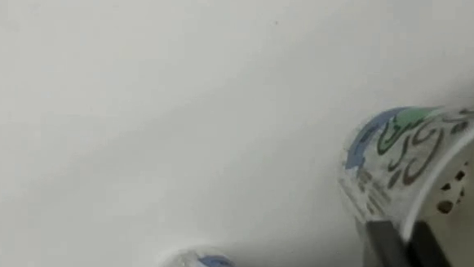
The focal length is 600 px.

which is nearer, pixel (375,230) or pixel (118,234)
pixel (375,230)
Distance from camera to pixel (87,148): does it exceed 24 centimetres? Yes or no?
yes
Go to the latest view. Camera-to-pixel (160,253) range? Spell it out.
thirty-nine centimetres
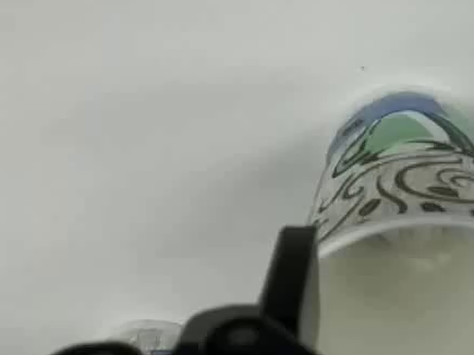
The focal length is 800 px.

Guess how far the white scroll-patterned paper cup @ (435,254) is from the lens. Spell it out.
thirty centimetres
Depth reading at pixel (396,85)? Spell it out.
thirty centimetres
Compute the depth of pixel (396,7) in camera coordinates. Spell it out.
twenty-eight centimetres
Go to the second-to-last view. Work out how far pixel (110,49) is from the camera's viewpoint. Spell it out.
thirty-four centimetres
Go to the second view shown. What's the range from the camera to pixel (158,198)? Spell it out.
thirty-four centimetres
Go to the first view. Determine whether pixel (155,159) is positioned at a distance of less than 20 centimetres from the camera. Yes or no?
no
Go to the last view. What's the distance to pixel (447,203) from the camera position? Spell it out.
twenty centimetres
